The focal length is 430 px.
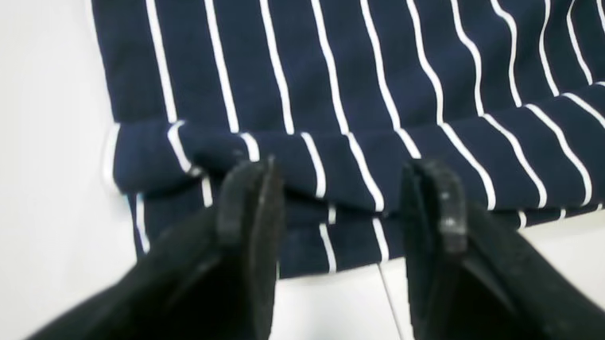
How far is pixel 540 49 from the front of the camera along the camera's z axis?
0.869ft

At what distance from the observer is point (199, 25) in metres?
0.235

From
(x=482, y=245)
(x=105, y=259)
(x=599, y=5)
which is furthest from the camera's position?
(x=599, y=5)

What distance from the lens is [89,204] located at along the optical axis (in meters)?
0.205

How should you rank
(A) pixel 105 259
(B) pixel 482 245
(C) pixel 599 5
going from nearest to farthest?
(B) pixel 482 245
(A) pixel 105 259
(C) pixel 599 5

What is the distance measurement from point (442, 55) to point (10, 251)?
9.32 inches

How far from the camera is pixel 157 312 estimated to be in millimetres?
69

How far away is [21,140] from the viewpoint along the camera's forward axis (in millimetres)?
209

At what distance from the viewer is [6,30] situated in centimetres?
22.1

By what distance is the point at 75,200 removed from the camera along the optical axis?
20.5 cm

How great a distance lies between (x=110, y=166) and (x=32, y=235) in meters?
0.044

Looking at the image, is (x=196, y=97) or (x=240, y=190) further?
(x=196, y=97)

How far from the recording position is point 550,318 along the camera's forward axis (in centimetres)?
5.7

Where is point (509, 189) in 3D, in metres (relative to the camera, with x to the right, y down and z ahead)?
(0.115, 0.011, 0.228)

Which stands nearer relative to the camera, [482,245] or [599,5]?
[482,245]

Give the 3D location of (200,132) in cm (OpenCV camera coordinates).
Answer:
(-4.7, -1.7, 21.4)

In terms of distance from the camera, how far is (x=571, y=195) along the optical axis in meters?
0.234

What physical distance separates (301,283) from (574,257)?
0.165 metres

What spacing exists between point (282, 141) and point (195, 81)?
5.2 centimetres

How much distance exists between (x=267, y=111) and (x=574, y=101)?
187mm

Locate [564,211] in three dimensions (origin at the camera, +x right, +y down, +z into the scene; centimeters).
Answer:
(15.6, 2.4, 24.2)

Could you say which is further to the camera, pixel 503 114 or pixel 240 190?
pixel 503 114
